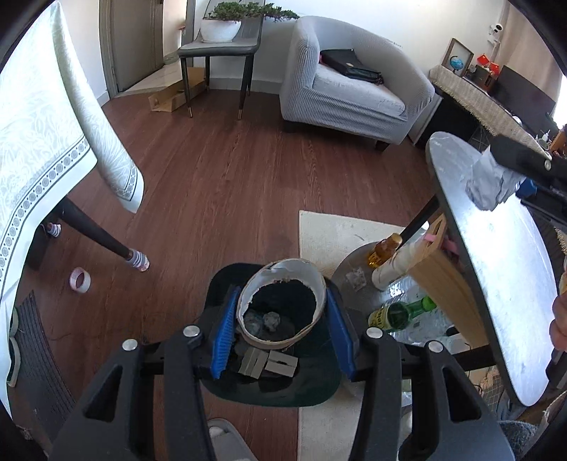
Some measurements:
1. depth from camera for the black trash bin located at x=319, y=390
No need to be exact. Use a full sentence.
From the lens, the black trash bin located at x=319, y=390 is about 29 cm away.
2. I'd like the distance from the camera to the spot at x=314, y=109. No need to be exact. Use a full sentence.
The camera sees the spot at x=314, y=109 at a depth of 87 cm.
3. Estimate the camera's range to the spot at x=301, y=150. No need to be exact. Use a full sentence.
The camera's distance to the spot at x=301, y=150 comes out to 99 cm.
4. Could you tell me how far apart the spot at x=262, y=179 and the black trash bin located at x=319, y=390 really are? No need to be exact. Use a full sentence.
Going straight from the spot at x=262, y=179 to the black trash bin located at x=319, y=390 covers 75 cm.
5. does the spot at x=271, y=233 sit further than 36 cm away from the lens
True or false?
True.
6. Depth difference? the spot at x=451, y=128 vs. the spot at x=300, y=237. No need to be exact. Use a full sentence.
Compared with the spot at x=300, y=237, the spot at x=451, y=128 is farther from the lens by 36 cm.
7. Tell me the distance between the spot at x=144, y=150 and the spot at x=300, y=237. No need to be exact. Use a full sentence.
The direct distance between the spot at x=144, y=150 and the spot at x=300, y=237 works out to 85 cm.
